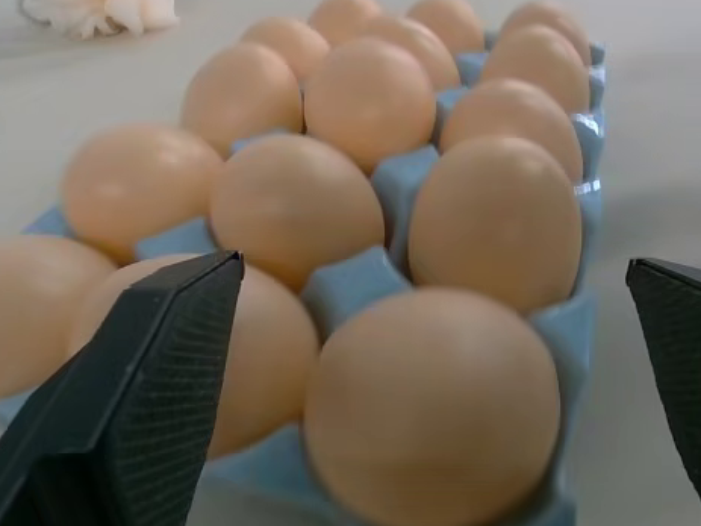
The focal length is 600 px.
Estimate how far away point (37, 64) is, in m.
0.38
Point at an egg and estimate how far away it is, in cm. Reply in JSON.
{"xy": [433, 402], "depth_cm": 9.1}
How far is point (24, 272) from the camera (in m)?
0.13
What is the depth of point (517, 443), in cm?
9.4
